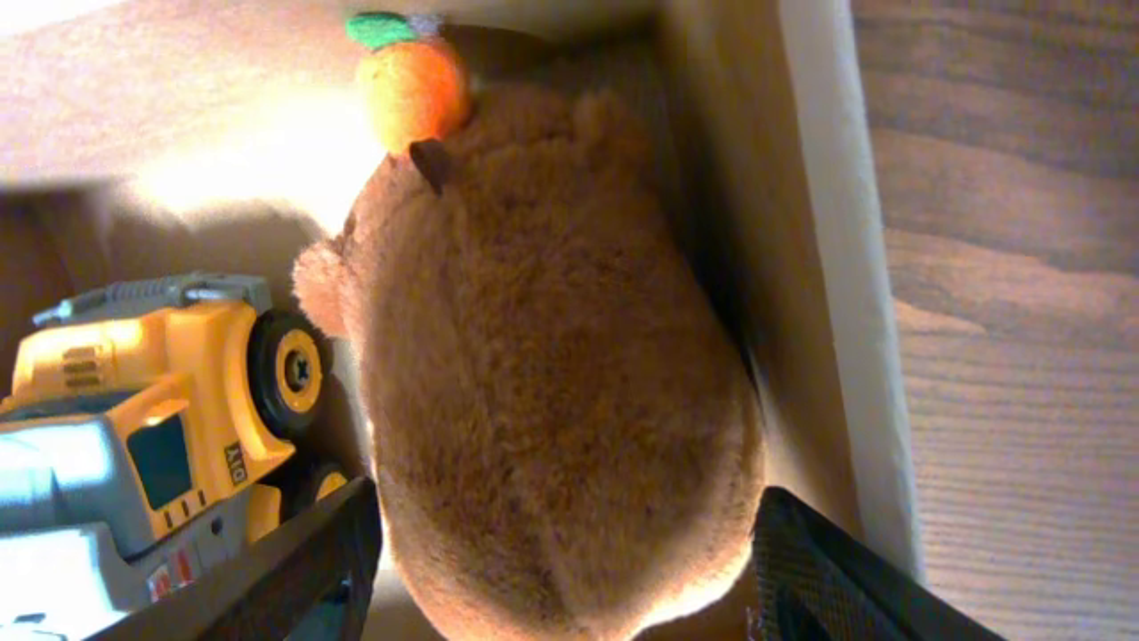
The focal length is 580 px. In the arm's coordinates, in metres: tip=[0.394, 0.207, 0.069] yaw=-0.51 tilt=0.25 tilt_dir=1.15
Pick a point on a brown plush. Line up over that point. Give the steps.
Brown plush: at (554, 392)
Going straight down, the gripper lands at: (563, 530)
Gap right in the picture ~ -0.003 m
Gap up in the picture ~ 0.021 m
Picture right, in the arm's axes = (cos(yaw), sin(yaw)) = (cos(-0.51), sin(-0.51)) = (0.873, -0.488)
Picture up, in the arm's axes = (-sin(yaw), cos(yaw)) = (0.488, 0.873)
Move = gap right * picture right + gap up * picture up = -0.003 * (0.873, -0.488) + 0.021 * (0.488, 0.873) = (0.008, 0.020) m
New position = tip + move = (0.394, 0.207) + (0.008, 0.020) = (0.402, 0.227) m
Length of the move = sqrt(0.008**2 + 0.020**2) = 0.022 m
Lined up to begin with (within 0.02 m)? 0.022 >= 0.02, so no
